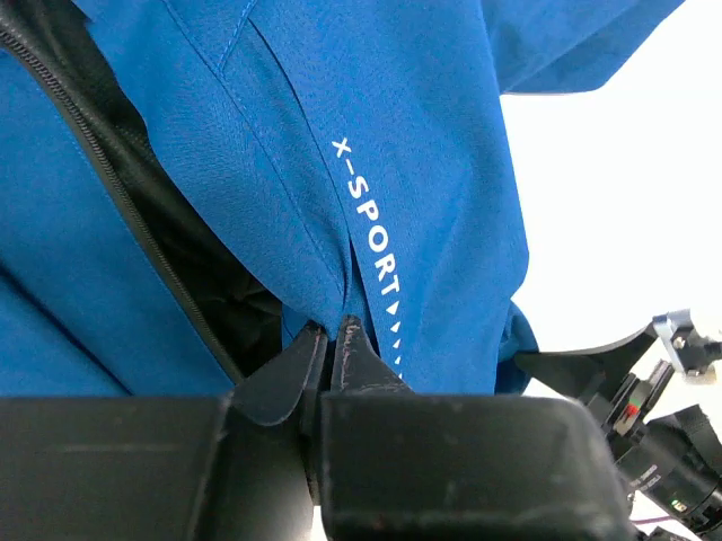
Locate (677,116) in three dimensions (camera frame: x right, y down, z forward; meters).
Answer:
(0.335, -0.163, 0.451)

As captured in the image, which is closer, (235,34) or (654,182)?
(235,34)

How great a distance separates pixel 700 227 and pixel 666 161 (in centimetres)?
11.2

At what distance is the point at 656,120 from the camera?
0.438 metres

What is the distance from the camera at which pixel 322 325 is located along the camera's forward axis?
12.7cm

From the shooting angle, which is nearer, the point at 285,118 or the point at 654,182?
the point at 285,118

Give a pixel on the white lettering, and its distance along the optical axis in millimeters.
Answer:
(375, 248), 139 millimeters

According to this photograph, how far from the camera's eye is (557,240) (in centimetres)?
41.0

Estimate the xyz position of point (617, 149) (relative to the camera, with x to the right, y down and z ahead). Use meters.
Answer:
(0.254, -0.120, 0.420)

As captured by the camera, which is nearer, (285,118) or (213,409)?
(213,409)

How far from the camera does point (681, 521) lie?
27.6 centimetres

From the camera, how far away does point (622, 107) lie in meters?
0.412

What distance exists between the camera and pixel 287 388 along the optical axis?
8.5 cm

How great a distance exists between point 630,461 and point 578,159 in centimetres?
25.4

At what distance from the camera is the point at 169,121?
0.388 ft

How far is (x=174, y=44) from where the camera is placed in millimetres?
118

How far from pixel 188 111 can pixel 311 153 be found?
1.36 inches

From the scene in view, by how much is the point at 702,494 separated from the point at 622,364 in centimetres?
9.5
